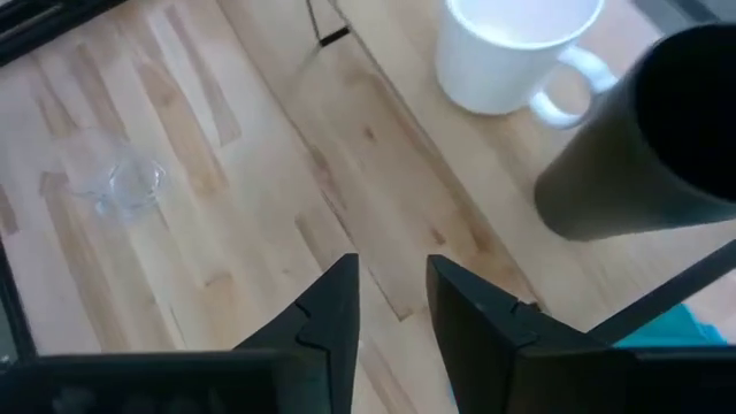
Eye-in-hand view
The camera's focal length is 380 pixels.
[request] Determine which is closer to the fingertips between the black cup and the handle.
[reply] black cup
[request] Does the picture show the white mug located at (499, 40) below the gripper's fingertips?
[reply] no
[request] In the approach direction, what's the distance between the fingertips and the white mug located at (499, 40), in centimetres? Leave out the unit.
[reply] 12
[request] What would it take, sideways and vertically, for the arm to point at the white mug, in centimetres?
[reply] 6 right; 7 up
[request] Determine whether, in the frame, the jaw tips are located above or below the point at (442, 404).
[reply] above
